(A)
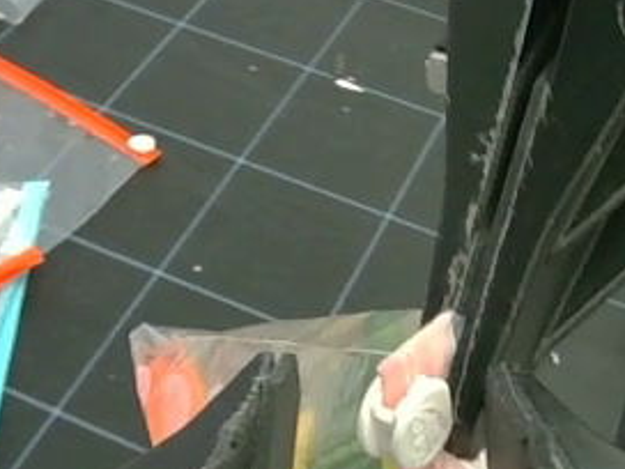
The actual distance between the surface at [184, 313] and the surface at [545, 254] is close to 0.41 metres.
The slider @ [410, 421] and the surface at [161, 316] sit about 0.41 metres from each other.
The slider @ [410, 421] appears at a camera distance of 0.15 metres.
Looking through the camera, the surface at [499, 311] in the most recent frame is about 0.15 metres away.
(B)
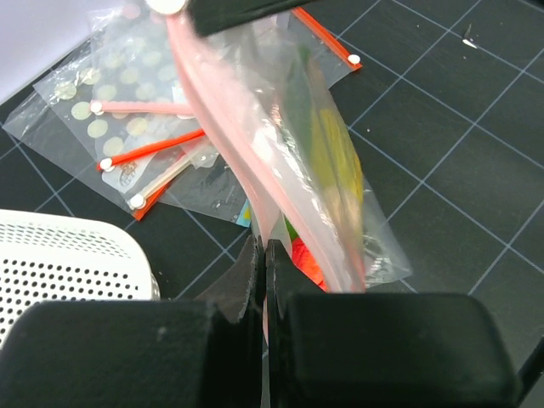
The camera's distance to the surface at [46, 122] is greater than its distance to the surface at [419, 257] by 0.11 metres.
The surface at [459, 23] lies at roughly 0.45 metres from the camera.
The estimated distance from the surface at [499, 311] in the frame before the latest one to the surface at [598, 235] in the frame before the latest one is 0.04 metres.
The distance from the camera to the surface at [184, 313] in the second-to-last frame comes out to 0.54 metres.
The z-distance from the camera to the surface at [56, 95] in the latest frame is 0.47 metres.
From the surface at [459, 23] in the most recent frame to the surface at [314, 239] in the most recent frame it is 0.48 metres.
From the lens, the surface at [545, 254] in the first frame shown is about 0.15 metres away.
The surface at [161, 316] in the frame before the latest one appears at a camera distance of 0.54 metres.
